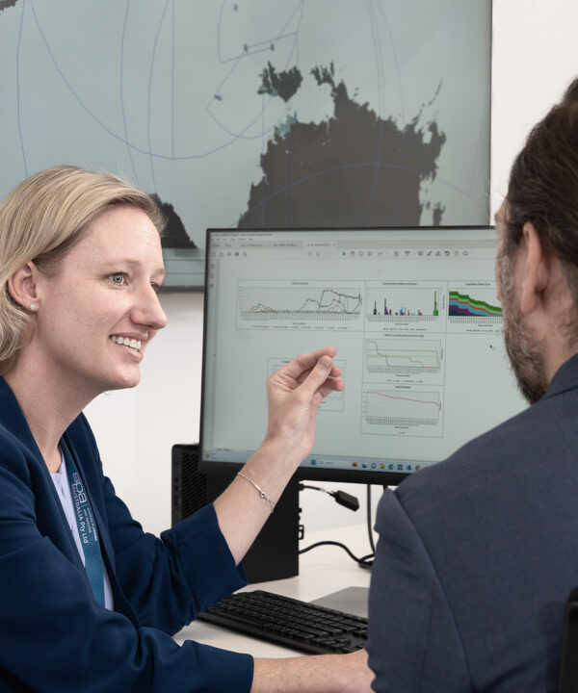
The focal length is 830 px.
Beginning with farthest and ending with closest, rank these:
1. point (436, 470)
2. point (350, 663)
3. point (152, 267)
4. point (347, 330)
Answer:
point (347, 330)
point (152, 267)
point (350, 663)
point (436, 470)

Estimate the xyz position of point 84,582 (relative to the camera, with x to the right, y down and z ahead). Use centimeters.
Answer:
(-22, 25, 90)

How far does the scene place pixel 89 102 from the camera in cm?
165

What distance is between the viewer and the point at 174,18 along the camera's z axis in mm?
1734

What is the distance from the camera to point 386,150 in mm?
2025

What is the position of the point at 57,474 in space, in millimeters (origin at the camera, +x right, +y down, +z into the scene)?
(-318, 176, 1144)

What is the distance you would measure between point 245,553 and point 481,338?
510mm

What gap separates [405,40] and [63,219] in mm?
1278

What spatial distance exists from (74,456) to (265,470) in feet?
0.91

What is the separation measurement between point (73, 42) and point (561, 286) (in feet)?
4.17

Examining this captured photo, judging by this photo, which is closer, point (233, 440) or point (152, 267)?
point (152, 267)

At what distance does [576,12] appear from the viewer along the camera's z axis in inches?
86.5

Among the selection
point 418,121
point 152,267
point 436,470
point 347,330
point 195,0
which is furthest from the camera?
point 418,121

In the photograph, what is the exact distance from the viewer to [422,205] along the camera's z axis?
2.08 m

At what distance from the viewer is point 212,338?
1.45m

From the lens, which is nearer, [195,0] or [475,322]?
[475,322]

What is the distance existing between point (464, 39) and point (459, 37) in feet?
0.05

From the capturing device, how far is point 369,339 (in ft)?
4.52

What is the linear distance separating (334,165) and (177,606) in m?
1.14

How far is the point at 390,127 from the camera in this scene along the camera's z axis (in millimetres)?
2029

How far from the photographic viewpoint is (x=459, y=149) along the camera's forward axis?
2.13 m

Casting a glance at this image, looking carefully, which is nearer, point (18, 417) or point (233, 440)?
point (18, 417)

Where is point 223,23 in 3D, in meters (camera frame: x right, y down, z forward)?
(-0.14, -0.69, 1.79)
